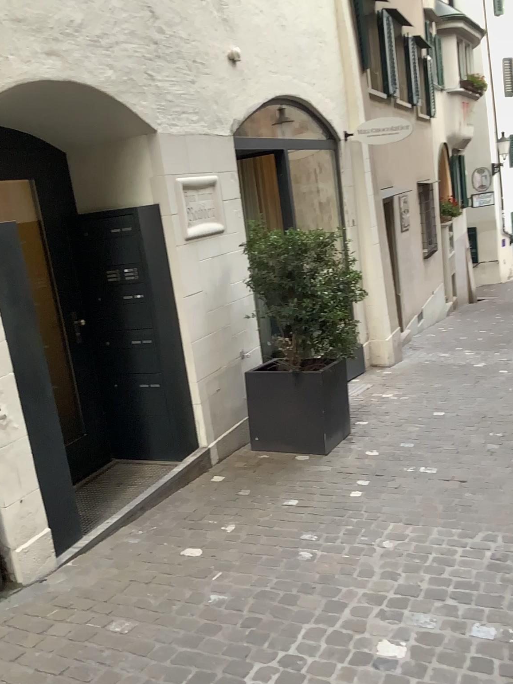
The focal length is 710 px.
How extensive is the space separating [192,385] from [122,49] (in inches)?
83.6

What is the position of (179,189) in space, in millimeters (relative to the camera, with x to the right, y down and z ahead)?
(-517, -1020, 4774)

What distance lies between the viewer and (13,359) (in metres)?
3.30

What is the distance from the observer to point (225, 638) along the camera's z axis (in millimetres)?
2706

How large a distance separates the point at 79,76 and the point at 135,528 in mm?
2461

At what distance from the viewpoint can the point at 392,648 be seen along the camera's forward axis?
2.57m

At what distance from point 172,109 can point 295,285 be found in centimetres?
141

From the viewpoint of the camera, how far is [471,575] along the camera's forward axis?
308cm

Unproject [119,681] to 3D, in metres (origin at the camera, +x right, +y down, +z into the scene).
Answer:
(-0.48, 1.20, 2.46)

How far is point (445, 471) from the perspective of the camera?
4412mm

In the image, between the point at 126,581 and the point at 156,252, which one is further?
the point at 156,252

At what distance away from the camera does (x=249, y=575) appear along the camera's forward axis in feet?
10.6

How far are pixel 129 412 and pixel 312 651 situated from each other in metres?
2.56

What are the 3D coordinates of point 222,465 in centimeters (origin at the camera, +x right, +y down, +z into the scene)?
(-24, 86, 489)

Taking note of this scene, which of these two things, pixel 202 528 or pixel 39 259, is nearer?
pixel 202 528

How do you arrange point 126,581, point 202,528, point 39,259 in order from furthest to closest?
1. point 39,259
2. point 202,528
3. point 126,581

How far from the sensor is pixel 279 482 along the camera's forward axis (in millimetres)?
4490

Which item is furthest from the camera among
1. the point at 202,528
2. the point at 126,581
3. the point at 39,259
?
the point at 39,259

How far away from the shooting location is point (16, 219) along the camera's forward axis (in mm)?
3635

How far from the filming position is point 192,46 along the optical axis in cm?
496

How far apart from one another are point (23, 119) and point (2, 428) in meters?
1.83

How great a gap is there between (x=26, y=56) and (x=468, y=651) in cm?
325

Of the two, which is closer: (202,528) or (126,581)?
(126,581)
